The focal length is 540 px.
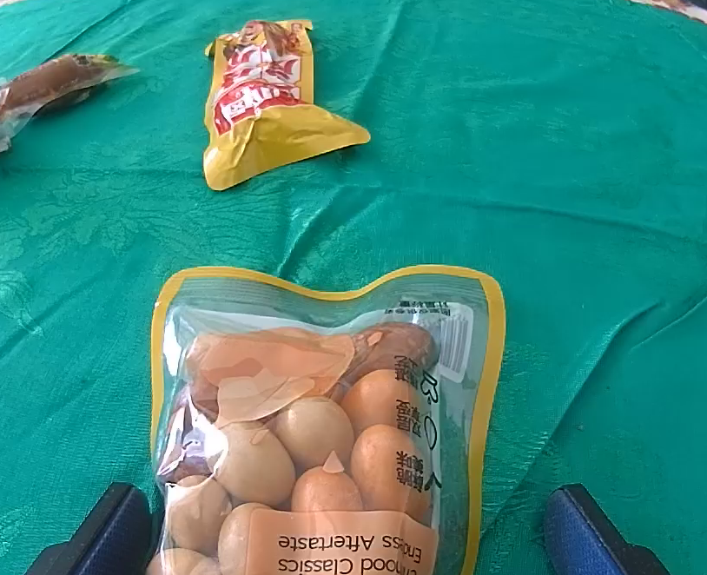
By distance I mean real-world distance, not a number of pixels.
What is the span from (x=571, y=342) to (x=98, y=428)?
134 mm

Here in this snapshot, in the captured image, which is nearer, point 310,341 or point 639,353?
point 310,341

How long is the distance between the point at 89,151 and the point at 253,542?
0.206 meters

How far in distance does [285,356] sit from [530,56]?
26.7 centimetres

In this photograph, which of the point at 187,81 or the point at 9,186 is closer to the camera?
the point at 9,186

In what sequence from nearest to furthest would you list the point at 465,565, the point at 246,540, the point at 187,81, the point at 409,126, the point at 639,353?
the point at 246,540
the point at 465,565
the point at 639,353
the point at 409,126
the point at 187,81

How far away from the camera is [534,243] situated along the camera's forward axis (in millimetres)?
174

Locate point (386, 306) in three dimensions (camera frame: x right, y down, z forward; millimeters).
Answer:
(9, 5, 141)

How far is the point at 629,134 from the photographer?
23.3cm

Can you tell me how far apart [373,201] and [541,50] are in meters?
0.197

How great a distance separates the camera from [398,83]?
25.5 centimetres

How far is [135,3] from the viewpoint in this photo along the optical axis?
0.398 metres

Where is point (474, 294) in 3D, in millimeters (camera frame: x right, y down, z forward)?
(34, 2, 147)

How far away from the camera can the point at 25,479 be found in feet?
0.379

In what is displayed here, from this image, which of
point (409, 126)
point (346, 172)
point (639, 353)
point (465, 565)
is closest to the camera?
point (465, 565)

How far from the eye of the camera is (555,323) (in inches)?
5.92

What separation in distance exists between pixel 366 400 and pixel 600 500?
0.066 m

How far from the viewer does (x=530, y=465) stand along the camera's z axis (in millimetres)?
120

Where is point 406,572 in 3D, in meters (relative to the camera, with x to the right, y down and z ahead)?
(0.009, 0.047, 0.079)

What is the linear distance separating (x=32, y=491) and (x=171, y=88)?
8.62 inches

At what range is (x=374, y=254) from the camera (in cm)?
17.0

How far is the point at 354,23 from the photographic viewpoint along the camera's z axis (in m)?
0.320

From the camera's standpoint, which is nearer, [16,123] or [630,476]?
[630,476]
